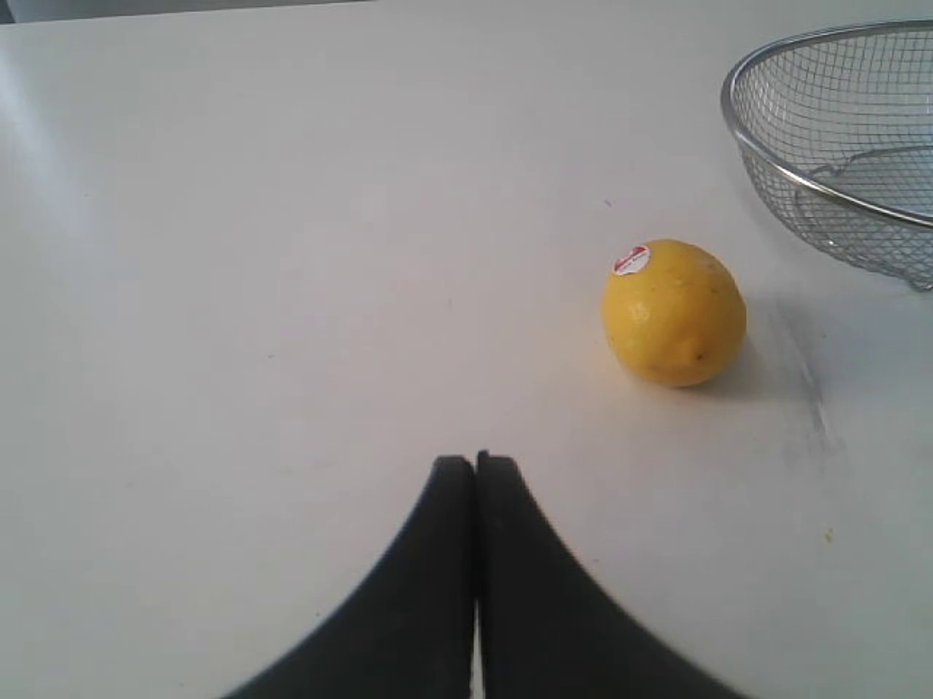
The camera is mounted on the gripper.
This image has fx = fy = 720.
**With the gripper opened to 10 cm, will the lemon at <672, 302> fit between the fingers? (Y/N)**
Y

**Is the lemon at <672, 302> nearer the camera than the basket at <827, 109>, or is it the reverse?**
the lemon

